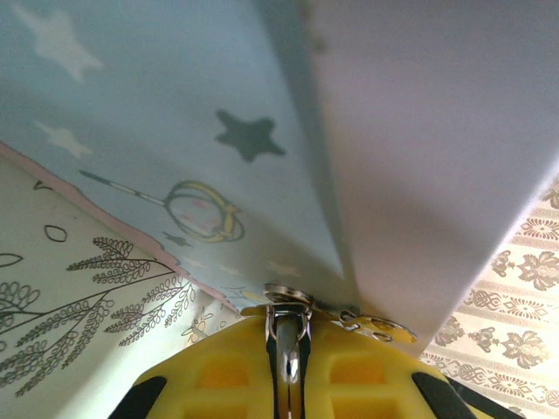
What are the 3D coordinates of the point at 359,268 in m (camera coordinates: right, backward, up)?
(0.015, -0.066, -0.011)

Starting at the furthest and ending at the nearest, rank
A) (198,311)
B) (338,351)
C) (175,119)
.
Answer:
(198,311) > (338,351) > (175,119)

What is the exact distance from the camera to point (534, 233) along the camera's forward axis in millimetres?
573

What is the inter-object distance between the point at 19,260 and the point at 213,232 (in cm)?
3.7

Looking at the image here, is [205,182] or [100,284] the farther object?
[100,284]

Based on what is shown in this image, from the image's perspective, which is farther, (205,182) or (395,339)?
(395,339)

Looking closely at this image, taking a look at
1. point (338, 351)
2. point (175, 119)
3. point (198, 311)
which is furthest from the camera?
point (198, 311)

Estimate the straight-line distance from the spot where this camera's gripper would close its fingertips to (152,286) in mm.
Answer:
43

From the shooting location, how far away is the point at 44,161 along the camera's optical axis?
6.1cm

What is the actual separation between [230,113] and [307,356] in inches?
2.05

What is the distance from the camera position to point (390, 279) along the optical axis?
0.066 meters

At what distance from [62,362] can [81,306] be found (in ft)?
0.042

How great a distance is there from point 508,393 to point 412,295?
715mm

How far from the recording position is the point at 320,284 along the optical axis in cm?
7.6

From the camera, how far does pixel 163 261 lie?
0.100 m

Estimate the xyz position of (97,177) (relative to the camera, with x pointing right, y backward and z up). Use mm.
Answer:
(-34, -62, 6)

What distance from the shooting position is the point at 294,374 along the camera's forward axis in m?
0.068

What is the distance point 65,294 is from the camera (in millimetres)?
74

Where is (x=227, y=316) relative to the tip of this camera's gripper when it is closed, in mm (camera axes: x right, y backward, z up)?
(-26, -55, -12)

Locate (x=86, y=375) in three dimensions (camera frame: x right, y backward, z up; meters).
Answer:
(-0.049, -0.083, -0.041)

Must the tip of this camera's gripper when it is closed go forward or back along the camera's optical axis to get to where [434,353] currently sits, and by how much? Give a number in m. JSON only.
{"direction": "forward", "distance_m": 0.543}

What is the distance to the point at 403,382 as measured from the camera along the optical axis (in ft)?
0.197

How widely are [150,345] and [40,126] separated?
0.076 m

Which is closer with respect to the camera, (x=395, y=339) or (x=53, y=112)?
(x=53, y=112)

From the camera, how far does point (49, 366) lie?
0.242 feet

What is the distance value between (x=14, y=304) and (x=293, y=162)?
0.061 metres

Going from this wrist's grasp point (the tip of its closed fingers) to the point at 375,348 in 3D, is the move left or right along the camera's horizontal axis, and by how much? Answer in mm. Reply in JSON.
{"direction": "right", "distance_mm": 18}
